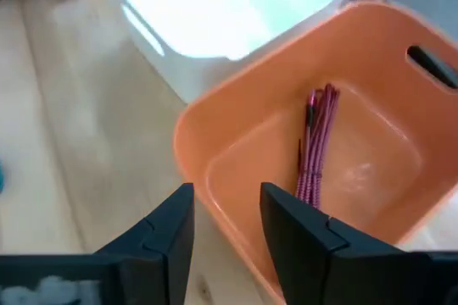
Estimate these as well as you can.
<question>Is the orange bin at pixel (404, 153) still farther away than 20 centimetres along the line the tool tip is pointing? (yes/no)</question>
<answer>No</answer>
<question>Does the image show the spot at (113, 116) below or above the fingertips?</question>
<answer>Above</answer>
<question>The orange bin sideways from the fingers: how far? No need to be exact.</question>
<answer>16 centimetres to the right</answer>
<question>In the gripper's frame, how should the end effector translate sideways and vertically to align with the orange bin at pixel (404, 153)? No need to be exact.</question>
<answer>16 centimetres to the right / 3 centimetres down</answer>
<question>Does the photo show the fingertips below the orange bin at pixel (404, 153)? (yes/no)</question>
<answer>Yes</answer>
